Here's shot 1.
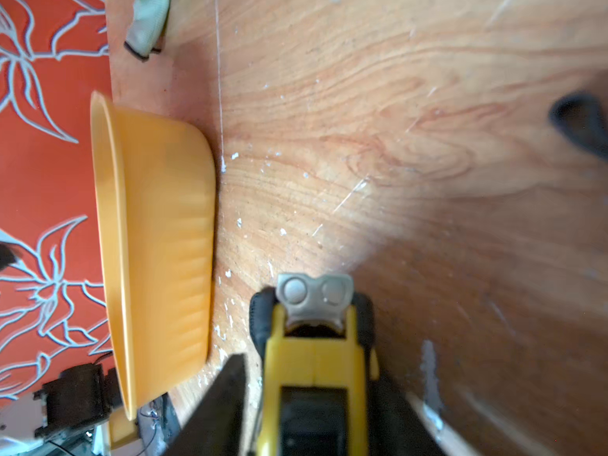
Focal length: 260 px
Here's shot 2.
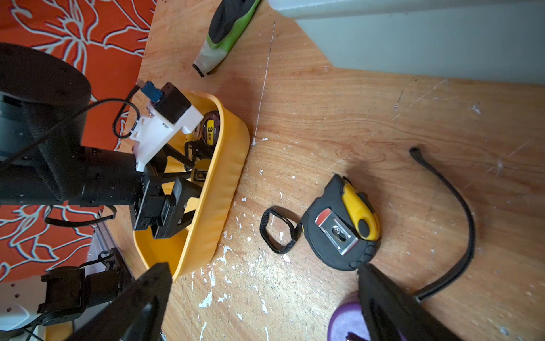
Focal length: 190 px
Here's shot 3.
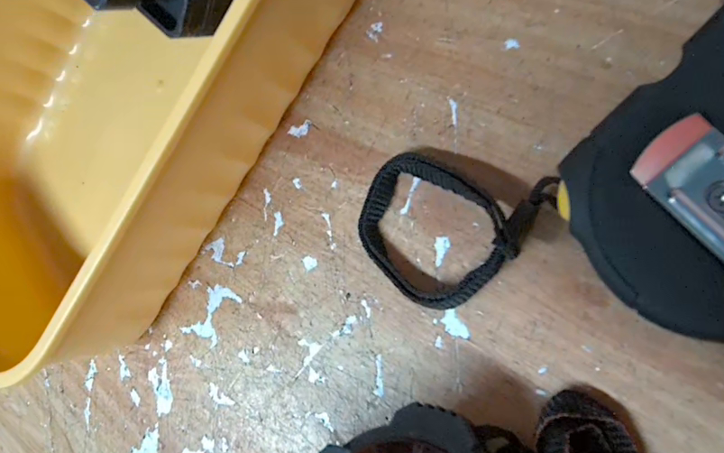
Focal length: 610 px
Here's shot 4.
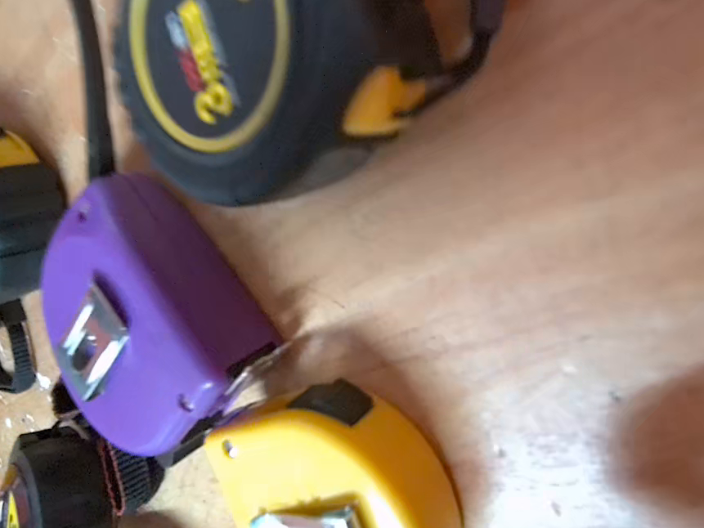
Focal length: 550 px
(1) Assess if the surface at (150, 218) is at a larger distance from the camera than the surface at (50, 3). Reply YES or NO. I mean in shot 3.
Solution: NO
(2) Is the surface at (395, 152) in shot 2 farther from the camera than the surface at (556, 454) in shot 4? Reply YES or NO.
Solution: YES
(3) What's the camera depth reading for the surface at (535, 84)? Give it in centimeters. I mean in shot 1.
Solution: 6.2 centimetres
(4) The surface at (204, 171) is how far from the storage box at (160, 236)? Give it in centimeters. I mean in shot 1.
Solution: 5.1 centimetres
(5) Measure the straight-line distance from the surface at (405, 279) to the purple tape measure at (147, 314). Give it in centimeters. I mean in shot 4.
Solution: 6.7 centimetres
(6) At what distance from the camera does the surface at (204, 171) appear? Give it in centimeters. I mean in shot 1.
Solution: 19.0 centimetres
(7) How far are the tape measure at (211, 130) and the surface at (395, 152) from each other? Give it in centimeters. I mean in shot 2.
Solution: 22.6 centimetres
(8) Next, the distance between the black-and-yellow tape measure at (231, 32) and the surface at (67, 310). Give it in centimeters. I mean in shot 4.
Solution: 10.4 centimetres
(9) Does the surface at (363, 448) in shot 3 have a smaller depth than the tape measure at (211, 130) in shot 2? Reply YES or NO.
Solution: YES
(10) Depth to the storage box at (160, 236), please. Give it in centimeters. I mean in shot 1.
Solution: 17.6 centimetres
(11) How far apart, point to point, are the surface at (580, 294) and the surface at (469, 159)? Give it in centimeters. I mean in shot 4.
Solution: 3.2 centimetres
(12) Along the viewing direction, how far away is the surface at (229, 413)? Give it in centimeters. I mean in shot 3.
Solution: 24.2 centimetres
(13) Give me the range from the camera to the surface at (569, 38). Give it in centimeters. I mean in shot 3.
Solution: 20.0 centimetres
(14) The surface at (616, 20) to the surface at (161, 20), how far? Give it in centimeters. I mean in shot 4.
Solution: 8.1 centimetres
